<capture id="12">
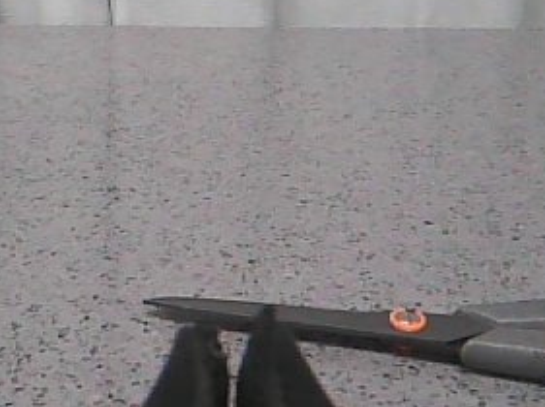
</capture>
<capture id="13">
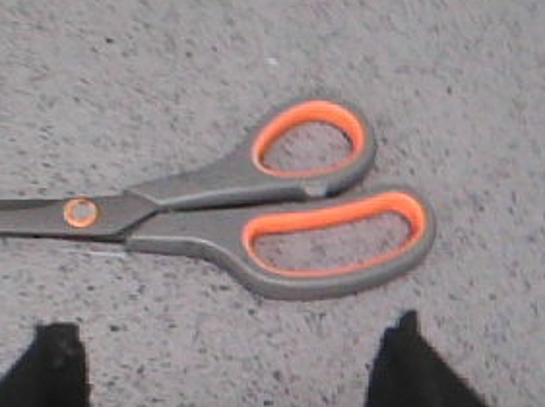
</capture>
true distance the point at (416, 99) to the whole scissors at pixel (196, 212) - 4.1 in.
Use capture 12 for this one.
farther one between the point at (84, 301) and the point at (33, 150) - The point at (33, 150).
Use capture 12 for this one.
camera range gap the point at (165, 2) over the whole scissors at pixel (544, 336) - 12.2 in.
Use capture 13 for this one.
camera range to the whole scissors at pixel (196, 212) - 12.8 in.
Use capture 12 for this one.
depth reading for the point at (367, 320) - 11.5 in.
